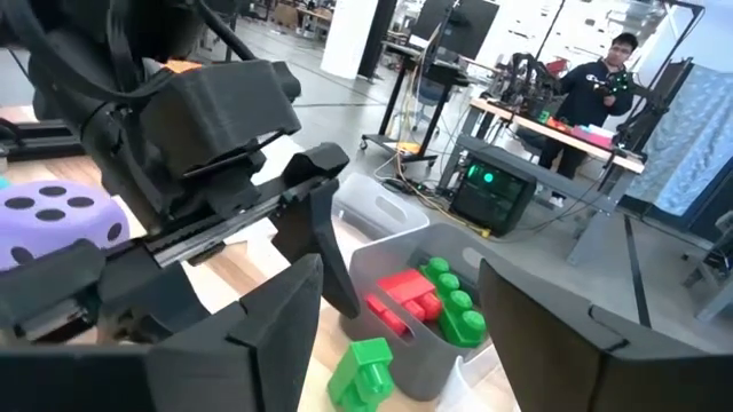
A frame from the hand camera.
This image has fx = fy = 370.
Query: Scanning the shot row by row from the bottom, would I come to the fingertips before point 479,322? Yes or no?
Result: No
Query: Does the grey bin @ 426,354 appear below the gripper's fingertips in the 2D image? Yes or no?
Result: Yes
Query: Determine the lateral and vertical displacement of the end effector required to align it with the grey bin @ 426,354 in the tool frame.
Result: 3.9 centimeters right and 16.8 centimeters down
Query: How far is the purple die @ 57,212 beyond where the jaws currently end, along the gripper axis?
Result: 16.9 centimeters
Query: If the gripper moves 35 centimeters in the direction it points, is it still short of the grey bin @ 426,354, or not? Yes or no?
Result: No
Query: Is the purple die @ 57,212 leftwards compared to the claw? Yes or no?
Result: Yes
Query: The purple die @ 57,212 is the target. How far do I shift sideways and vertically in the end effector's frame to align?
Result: 24.9 centimeters left and 4.8 centimeters down
